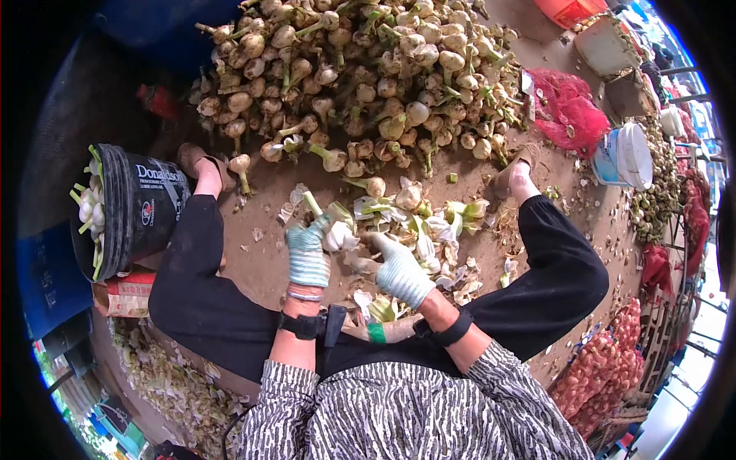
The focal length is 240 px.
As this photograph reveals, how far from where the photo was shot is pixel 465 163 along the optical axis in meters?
0.596

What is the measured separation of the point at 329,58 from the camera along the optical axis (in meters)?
0.414

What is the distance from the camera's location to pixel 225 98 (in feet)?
1.315

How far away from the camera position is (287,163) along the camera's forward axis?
56.4 cm

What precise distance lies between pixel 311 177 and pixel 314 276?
0.342 metres

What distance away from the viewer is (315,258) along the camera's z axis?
31.7 centimetres

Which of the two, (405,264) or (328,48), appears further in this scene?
(328,48)

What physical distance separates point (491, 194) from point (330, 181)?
44.7 cm

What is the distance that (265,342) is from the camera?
30.5cm

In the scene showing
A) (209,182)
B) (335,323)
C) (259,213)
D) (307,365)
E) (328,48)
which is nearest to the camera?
(307,365)

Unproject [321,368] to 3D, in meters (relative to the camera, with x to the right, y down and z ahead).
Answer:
(-0.088, 0.208, 0.334)

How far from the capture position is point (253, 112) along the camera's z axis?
19.11 inches

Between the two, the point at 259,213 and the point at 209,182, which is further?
the point at 259,213

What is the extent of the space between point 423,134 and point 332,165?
0.240 meters

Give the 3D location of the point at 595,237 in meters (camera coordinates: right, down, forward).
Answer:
(0.937, -0.011, 0.673)

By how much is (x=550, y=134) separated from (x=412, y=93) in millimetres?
522

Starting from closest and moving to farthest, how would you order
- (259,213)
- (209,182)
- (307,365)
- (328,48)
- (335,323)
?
(307,365)
(335,323)
(328,48)
(209,182)
(259,213)

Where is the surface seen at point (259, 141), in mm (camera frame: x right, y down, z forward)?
(-325, -275, 560)

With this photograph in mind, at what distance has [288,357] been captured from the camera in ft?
0.939

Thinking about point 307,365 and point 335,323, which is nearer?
point 307,365

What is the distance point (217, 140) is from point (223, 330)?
0.525 meters

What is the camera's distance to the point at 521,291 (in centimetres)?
33.6

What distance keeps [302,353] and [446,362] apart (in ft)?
0.709
